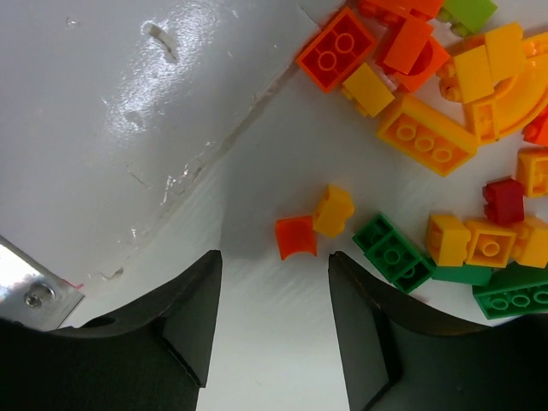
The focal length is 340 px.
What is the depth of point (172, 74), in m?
0.125
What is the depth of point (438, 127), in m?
0.115
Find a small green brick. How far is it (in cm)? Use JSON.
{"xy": [516, 291], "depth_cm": 13.8}
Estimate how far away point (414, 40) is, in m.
0.107
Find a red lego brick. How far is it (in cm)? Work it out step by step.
Location: (336, 53)
Opposite edges: (310, 77), (363, 25)
Size in the image = √((363 - 310)² + (77 - 25)²) = 74 px
Actual size ≈ 2.4 cm
Depth = focal length × actual size / size in the image = 340 × 2.4 / 74 = 11.0 cm
